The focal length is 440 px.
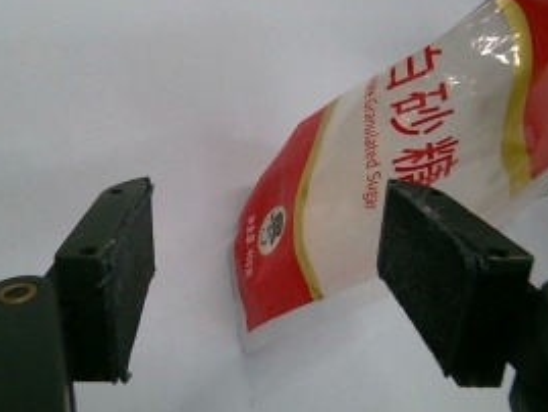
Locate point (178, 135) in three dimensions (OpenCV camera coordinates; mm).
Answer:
(-52, -38, 235)

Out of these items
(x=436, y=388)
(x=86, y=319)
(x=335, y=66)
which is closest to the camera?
(x=86, y=319)

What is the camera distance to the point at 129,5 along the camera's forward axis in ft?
0.835

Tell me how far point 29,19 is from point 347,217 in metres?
0.186

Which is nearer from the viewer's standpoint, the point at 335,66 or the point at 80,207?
the point at 80,207

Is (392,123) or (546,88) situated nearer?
(546,88)

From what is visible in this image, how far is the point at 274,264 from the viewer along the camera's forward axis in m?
0.182

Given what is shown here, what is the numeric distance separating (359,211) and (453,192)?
0.107ft

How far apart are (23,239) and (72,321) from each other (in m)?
0.116

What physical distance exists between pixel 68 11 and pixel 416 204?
22.0cm

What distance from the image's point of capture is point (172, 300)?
0.194m

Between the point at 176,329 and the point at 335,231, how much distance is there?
0.082 m

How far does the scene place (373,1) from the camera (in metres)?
0.433

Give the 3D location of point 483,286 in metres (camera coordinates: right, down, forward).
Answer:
(0.033, 0.013, 0.075)

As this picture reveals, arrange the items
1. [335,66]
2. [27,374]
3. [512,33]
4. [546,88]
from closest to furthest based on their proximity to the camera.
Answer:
[27,374]
[546,88]
[512,33]
[335,66]

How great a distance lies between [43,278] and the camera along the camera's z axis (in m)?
0.071

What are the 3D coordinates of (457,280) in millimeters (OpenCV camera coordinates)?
(31, 13, 79)

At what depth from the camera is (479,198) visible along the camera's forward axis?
13.0 centimetres

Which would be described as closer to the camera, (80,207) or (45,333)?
(45,333)

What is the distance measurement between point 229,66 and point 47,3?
0.362ft

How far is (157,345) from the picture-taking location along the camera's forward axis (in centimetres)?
18.1

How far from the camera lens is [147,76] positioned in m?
0.239

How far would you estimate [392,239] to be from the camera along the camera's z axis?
10.3cm
